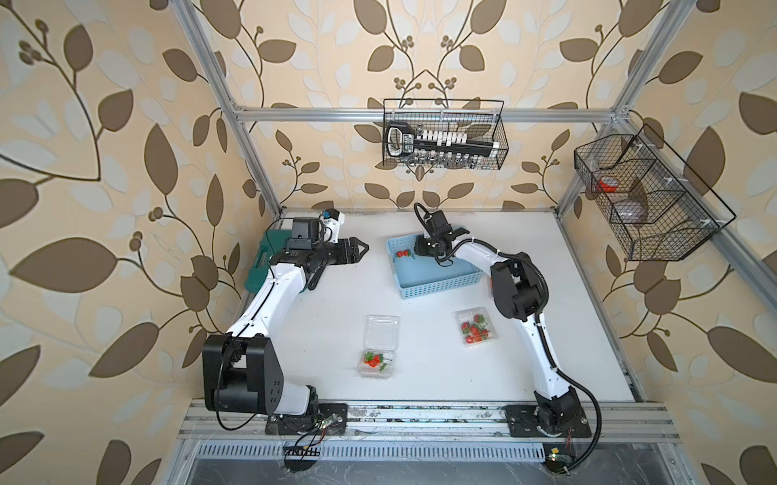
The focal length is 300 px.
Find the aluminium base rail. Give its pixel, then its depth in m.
(618, 421), 0.771 m
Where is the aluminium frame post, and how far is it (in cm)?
(187, 10), 73.3 cm
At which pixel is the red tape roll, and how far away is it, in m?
(608, 184), 0.828 m
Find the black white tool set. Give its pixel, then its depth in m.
(402, 142), 0.862 m
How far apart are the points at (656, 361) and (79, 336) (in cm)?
129.5
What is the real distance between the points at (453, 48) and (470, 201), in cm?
57.9
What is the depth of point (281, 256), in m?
0.613
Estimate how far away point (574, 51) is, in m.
0.816
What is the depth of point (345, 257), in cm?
74.9
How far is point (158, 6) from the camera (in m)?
0.687
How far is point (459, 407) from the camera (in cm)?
78.7
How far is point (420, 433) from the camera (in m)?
0.748
